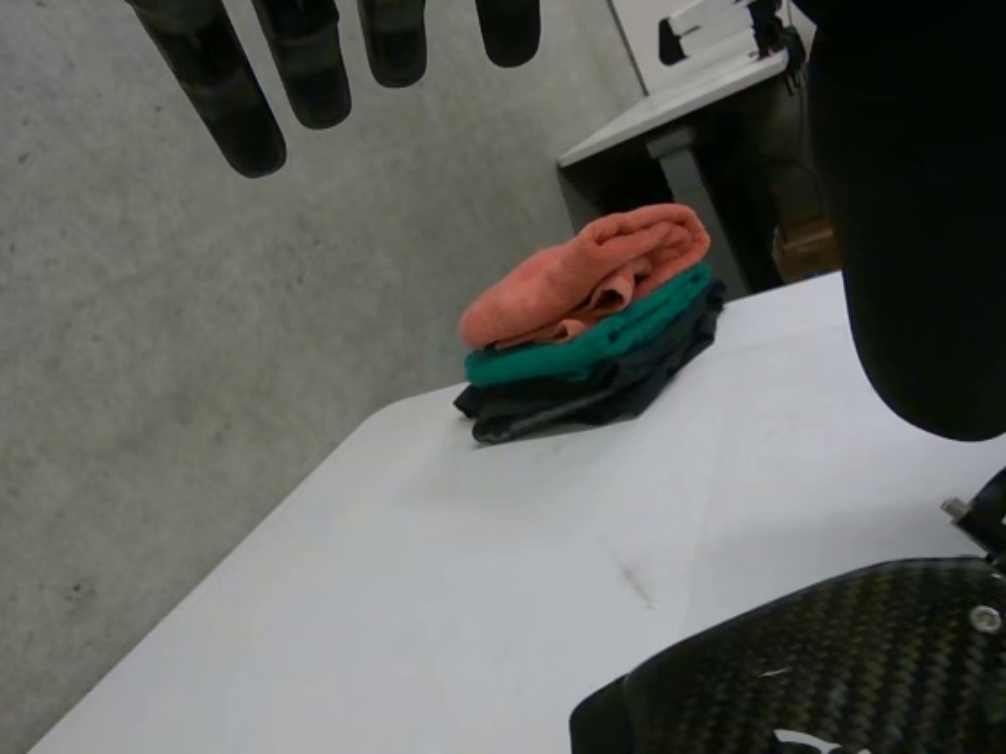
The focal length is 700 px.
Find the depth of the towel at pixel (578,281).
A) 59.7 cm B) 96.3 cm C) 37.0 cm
A) 59.7 cm
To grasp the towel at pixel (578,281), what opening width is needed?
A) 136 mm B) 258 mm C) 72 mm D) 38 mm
C) 72 mm
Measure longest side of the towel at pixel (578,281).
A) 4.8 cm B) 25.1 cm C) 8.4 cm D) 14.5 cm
B) 25.1 cm
